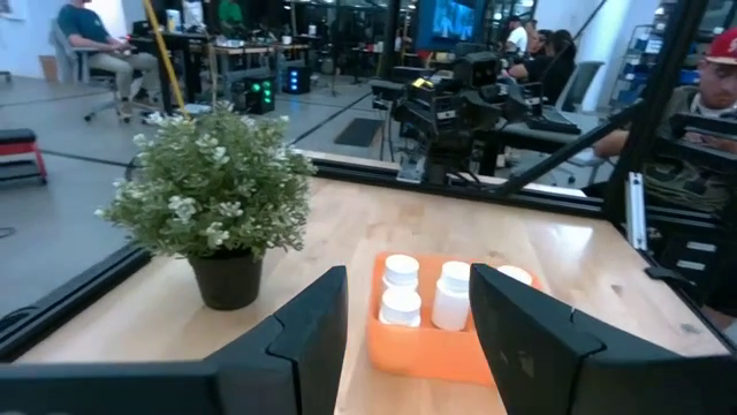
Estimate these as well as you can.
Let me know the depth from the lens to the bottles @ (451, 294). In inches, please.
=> About 15.6 in.
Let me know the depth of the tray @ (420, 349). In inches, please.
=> About 13.2 in.
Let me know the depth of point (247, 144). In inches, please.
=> About 13.7 in.
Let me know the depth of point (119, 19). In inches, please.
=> About 159.7 in.
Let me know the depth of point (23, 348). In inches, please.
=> About 13.6 in.
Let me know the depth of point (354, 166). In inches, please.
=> About 34.1 in.
